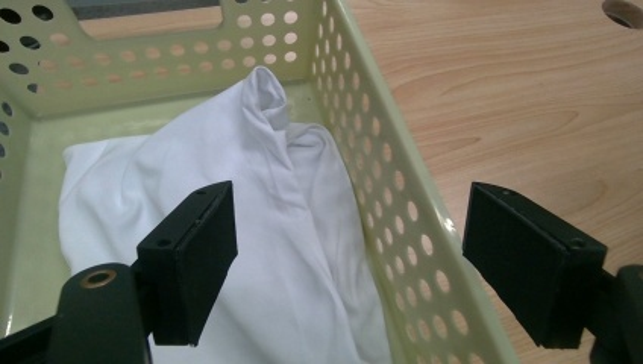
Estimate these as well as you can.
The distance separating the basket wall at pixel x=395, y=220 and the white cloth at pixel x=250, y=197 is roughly 0.08 m.
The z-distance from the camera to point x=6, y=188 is 0.18 m.
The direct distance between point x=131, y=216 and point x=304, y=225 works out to 0.09 m.
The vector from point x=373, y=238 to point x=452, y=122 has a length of 0.13 m.
